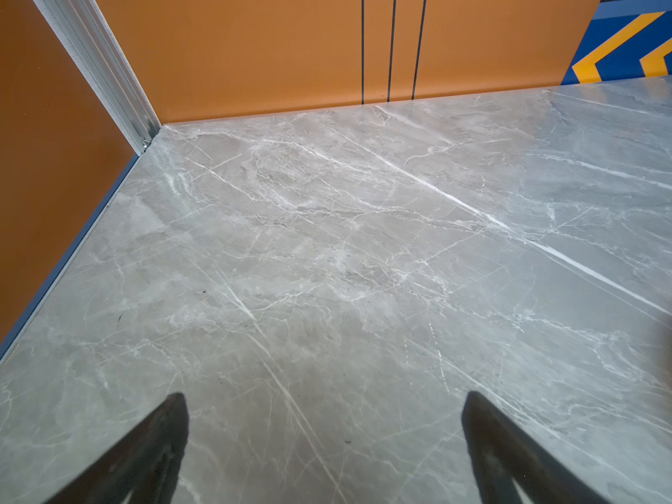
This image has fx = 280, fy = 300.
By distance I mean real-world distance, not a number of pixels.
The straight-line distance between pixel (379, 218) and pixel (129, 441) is 22.1 cm.
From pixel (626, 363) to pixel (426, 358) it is 11.4 cm.
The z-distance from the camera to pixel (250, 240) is 25.4 cm.
